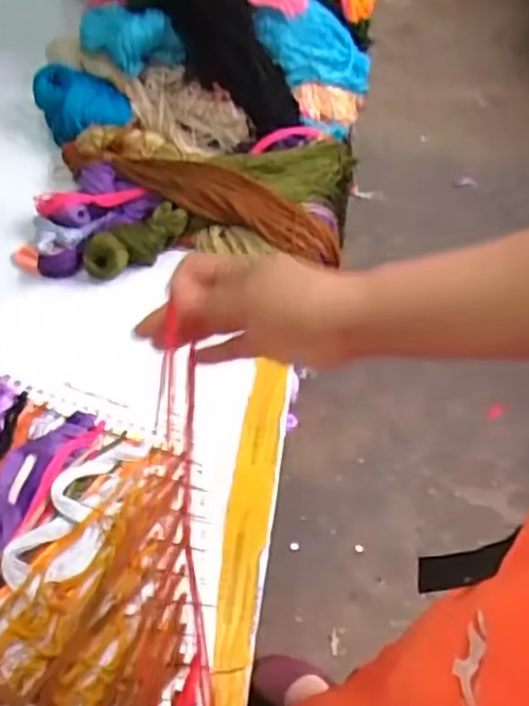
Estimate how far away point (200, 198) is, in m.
0.87
